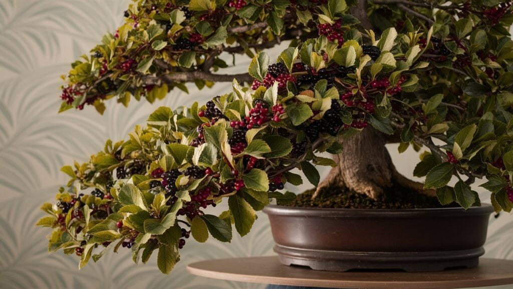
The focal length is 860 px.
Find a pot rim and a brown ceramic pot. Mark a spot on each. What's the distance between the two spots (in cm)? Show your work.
Pot rim: pixel (378, 211), depth: about 139.3 cm
Brown ceramic pot: pixel (379, 238), depth: about 140.4 cm
Offset across the image: about 4.4 cm
Depth offset = 140.4 - 139.3 = 1.1 cm
Straight-line distance = sqrt(offset across the image^2 + depth offset^2) = sqrt(4.4^2 + 1.1^2) = 4.5 cm
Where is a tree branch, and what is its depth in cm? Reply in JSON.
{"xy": [196, 77], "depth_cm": 154.9}
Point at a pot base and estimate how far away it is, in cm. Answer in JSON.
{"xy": [378, 260], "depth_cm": 140.3}
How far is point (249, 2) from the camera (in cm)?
136.4
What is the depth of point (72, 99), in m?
1.493
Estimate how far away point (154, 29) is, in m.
1.378
